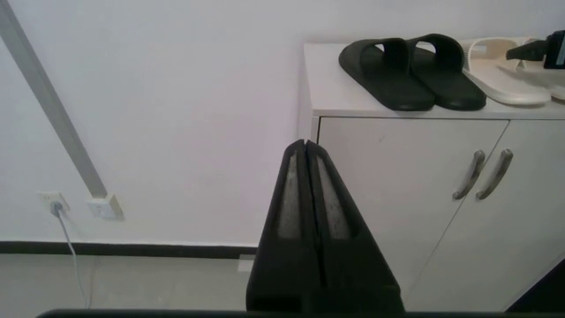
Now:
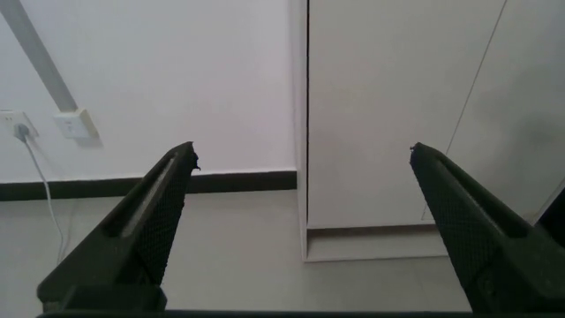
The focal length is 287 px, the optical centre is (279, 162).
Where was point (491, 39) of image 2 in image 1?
[442, 237]
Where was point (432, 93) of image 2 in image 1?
[398, 259]
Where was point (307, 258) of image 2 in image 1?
out of view
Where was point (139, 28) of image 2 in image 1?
[168, 148]
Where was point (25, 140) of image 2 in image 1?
[58, 215]
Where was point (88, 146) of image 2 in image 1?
[113, 220]
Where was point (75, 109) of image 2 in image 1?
[105, 195]
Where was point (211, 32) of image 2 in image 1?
[229, 155]
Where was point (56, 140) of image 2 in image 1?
[84, 214]
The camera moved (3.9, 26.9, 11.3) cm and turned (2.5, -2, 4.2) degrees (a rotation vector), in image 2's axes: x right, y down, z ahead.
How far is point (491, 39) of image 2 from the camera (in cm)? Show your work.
In image 1: (442, 237)
Lens distortion: too large to triangulate
Estimated depth ≈ 33.5 cm
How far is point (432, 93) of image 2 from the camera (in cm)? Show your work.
In image 1: (398, 259)
Lens distortion: small
Corrected for the turn = (398, 259) rotated by (-2.5, 2, -4.2) degrees = (419, 265)
Parallax in y = 265 - 93 = 172 px
Pixels from centre = 265 - 162 = 103 px
Depth = (focal length * move down - pixels from centre * move ahead) / parallax = (287 * 26.9 - 103 * 11.3) / 172 = (7720.3 - 1163.9) / 172 = 6556.4 / 172 = 38.1 cm
